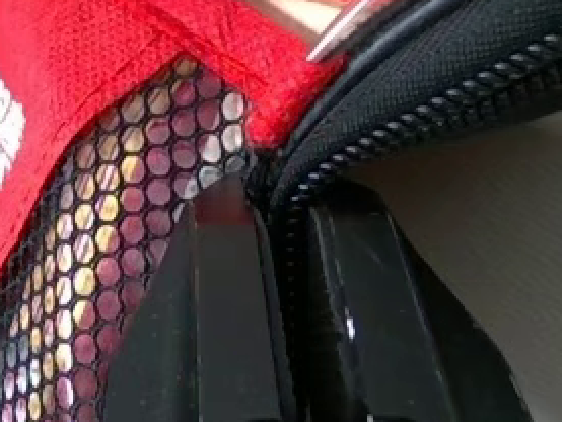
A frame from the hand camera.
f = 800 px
Relative to the camera, the spot at column 110, row 244 sits at a depth of 109 millimetres.
From where the picture was taken, the spot at column 124, row 110 is about 109 millimetres away.
The distance between the camera and the spot at column 29, row 82 comes out to 125 millimetres.
The distance between the camera and the spot at column 128, row 191 comes out to 107 millimetres.
Between the spot at column 479, row 416 and the spot at column 558, row 264, the one lying at greater depth is the spot at column 558, row 264.
The camera is separated from the spot at column 368, row 293 by 72 millimetres.
